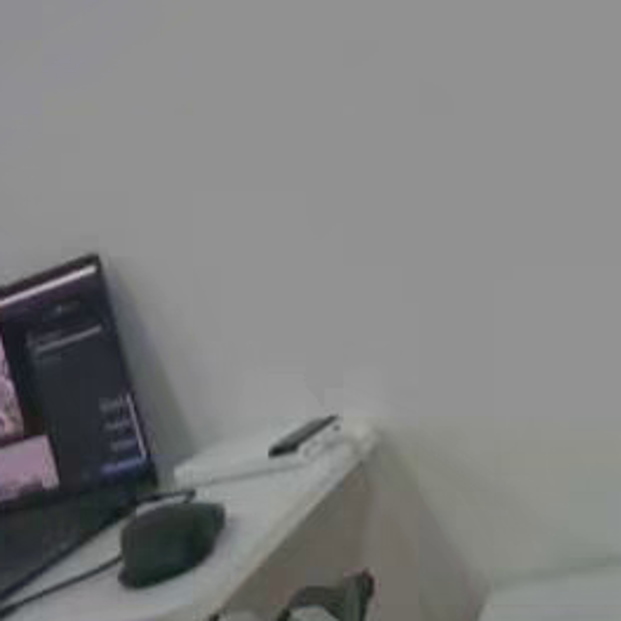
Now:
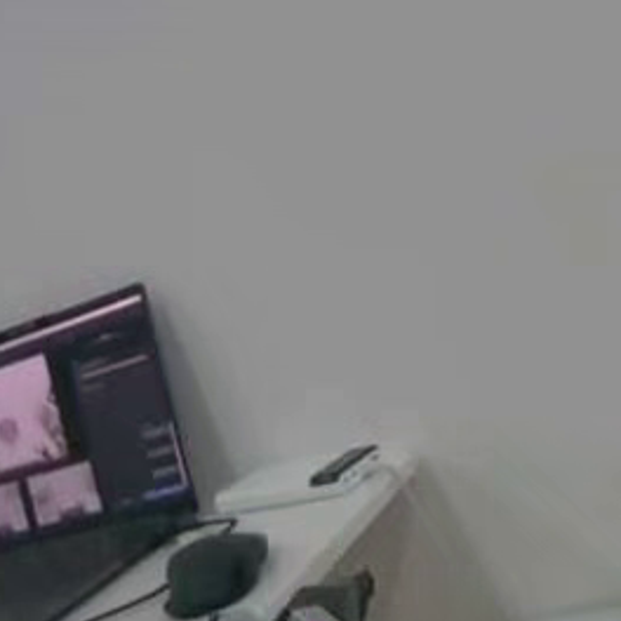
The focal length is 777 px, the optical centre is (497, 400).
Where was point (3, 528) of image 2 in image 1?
out of view
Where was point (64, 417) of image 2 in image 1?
[19, 391]
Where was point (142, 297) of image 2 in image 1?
[97, 268]
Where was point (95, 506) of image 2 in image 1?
[52, 481]
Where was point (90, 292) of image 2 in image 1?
[43, 264]
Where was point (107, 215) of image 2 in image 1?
[57, 183]
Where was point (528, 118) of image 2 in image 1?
[485, 84]
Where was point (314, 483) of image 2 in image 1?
[273, 453]
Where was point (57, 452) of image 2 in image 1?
[12, 427]
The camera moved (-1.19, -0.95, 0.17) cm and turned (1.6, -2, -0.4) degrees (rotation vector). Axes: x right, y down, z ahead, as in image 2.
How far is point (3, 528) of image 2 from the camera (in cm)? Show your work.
Match in image 1: out of view, so can't triangulate
Depth by eye ≈ 90.7 cm
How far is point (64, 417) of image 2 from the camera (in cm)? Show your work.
Match in image 1: (19, 391)
Lens distortion: small
With the camera's turn undone = (19, 391) rotated by (-1.6, 2, 0.4) degrees = (56, 409)
Shift in x = 56 − 64 = -8 px, too small to triangulate
Depth by eye ≈ 87.1 cm
